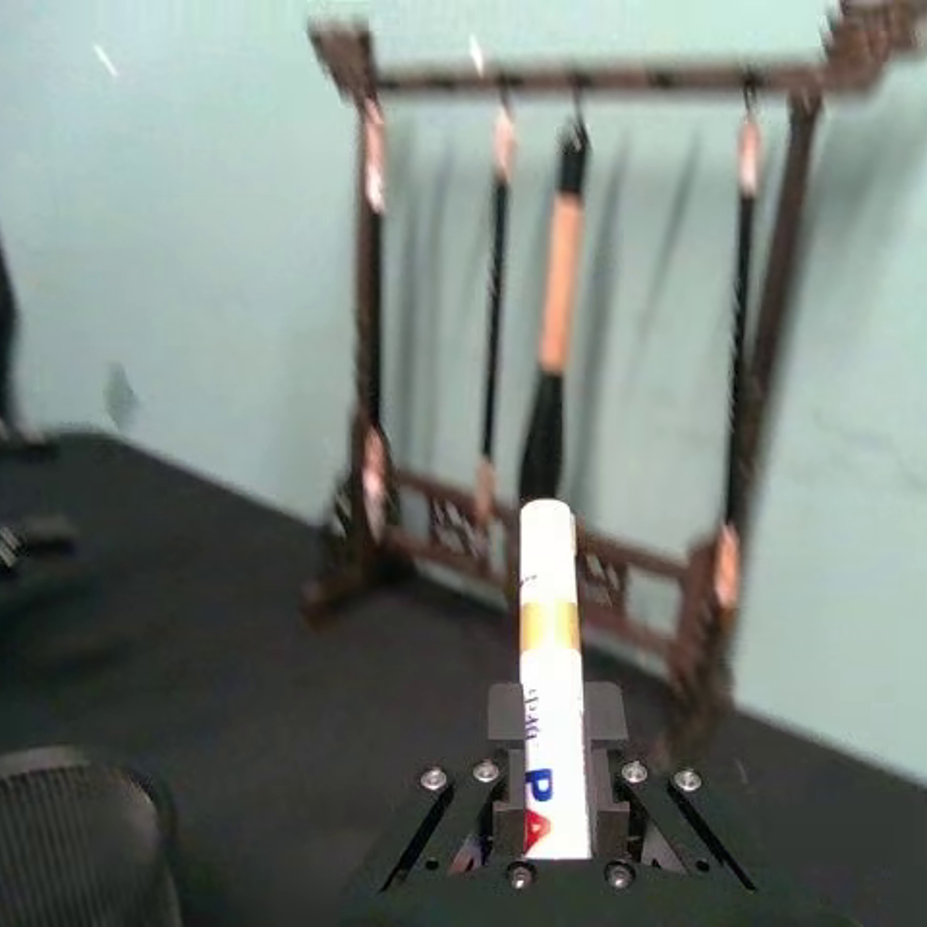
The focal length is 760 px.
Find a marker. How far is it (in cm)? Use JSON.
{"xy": [551, 661], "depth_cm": 15.9}
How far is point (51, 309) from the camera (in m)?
0.848
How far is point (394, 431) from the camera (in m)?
0.569
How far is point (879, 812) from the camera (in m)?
0.375
